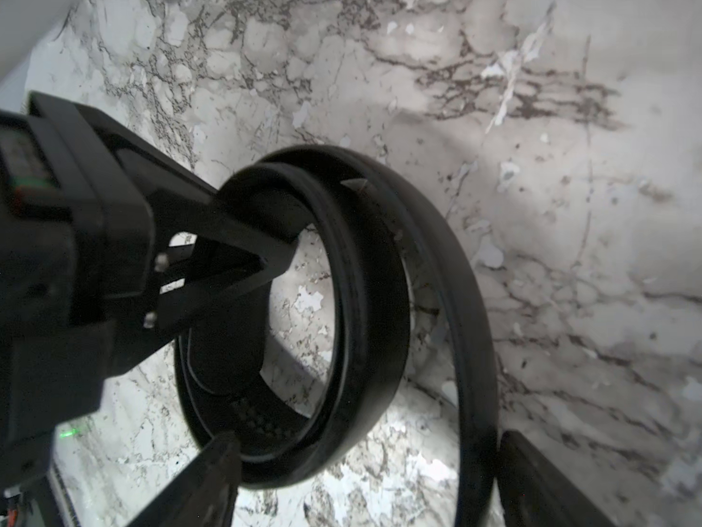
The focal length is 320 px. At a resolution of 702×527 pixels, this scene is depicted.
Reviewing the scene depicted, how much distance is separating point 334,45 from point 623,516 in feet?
0.631

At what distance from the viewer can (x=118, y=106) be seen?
259 mm

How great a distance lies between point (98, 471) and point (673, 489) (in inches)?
13.48

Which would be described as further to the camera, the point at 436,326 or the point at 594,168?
the point at 436,326

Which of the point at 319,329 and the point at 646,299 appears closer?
the point at 646,299

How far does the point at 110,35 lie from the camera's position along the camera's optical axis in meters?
0.273

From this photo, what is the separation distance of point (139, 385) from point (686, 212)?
29.1cm

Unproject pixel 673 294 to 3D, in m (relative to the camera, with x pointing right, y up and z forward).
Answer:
(0.088, -0.008, 0.085)

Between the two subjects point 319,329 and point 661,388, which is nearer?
point 661,388

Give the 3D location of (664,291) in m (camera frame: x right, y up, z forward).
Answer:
(0.087, -0.007, 0.086)

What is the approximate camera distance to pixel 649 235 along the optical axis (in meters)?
0.088

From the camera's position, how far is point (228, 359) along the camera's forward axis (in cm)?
15.0

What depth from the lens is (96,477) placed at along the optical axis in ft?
0.830

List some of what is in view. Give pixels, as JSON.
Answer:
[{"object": "coiled belt", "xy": [374, 302]}]

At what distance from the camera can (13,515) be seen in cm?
28.9

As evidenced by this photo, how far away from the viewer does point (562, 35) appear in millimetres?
102

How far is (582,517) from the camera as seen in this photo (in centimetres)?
6.3
